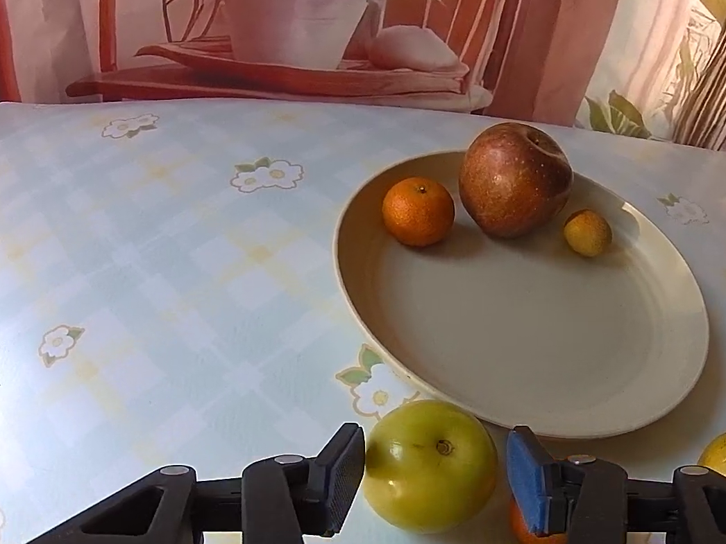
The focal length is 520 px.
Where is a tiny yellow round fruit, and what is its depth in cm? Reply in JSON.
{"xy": [588, 233], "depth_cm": 28.4}
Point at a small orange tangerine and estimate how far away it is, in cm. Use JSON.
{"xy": [418, 211], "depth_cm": 25.8}
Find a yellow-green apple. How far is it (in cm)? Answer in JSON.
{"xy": [432, 476], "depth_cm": 15.6}
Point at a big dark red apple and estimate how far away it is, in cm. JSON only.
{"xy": [515, 181], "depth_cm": 25.8}
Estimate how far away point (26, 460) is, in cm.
16.1
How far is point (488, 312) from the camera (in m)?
0.26
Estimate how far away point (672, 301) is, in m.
0.27
